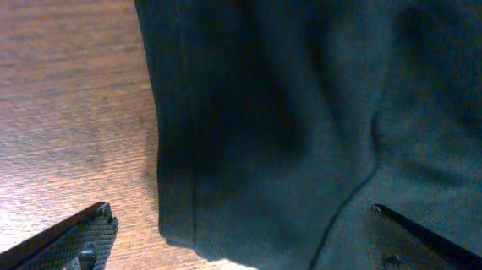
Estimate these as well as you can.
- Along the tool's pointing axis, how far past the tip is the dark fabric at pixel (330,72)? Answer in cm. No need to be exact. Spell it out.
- five centimetres
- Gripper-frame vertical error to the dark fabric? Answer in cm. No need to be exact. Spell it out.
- up by four centimetres
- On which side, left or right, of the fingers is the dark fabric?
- right
